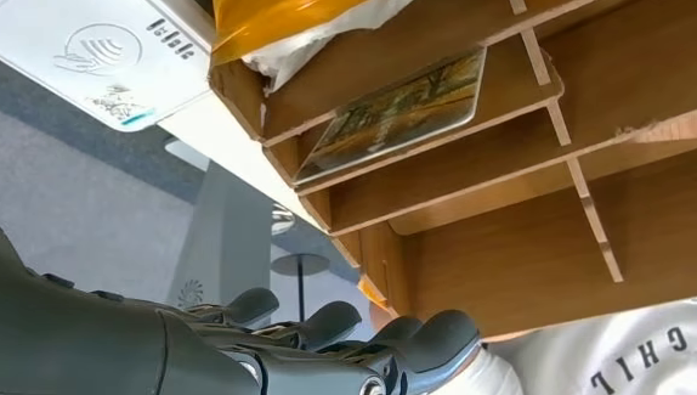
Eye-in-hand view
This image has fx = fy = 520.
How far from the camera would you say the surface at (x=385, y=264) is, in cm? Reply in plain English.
Approximately 26.5 cm.

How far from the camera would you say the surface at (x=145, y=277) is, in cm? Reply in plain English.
Approximately 260.4 cm.

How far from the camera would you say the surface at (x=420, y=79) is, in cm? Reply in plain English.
Approximately 17.3 cm.

